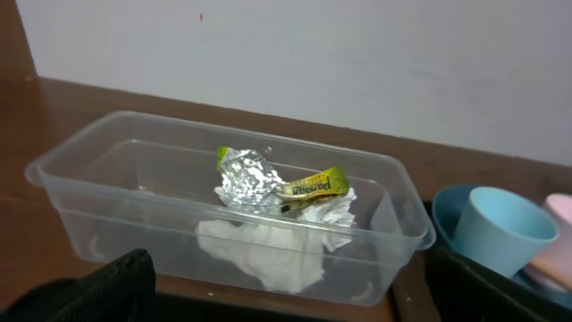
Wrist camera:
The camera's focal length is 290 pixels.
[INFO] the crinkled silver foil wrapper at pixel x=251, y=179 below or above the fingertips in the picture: above
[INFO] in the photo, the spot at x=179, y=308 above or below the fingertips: below
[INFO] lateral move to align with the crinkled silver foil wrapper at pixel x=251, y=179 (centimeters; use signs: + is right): -3.9
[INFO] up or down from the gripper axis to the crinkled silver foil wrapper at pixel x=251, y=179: down
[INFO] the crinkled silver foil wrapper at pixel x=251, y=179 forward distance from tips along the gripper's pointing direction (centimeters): 20.3
